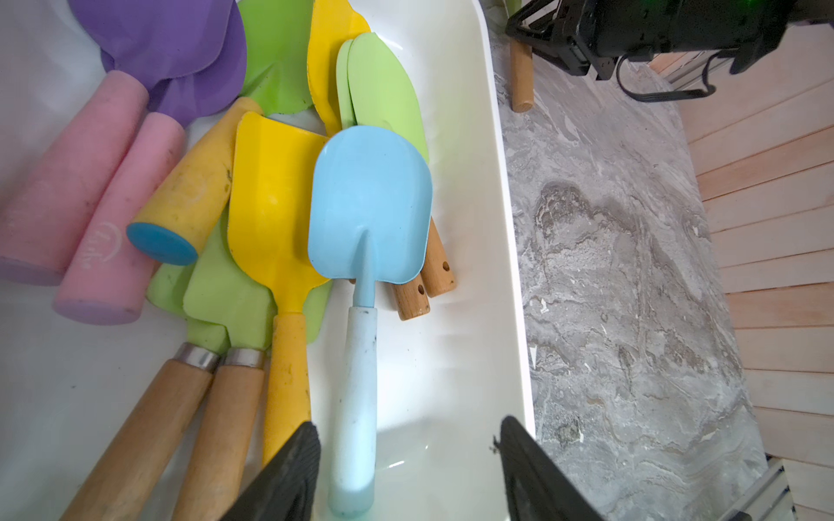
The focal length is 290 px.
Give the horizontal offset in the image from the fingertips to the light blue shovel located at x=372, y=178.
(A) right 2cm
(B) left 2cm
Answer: B
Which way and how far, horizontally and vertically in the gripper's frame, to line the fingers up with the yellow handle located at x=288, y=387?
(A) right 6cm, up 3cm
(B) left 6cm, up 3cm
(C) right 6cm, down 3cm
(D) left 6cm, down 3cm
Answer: D
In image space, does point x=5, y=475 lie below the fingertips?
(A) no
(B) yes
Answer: B
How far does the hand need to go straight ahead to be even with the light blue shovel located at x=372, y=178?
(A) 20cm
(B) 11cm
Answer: B
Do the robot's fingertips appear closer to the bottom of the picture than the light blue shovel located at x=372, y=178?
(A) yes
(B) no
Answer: A
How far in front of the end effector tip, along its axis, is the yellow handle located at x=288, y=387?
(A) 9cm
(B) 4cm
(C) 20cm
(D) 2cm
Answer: B
